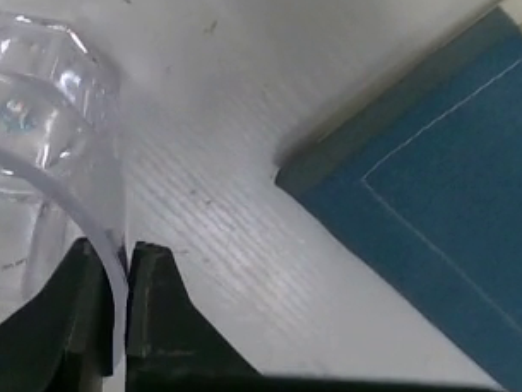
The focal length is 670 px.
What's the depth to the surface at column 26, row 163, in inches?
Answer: It's 7.8 in away.
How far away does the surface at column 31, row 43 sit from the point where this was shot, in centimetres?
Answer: 19.0 cm, roughly.
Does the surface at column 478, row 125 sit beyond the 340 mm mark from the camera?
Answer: no
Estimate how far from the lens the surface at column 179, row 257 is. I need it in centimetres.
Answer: 23.9 cm from the camera.
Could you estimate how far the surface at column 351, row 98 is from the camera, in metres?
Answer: About 0.212 m.
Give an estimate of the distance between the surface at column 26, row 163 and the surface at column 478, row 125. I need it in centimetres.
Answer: ~14.0 cm
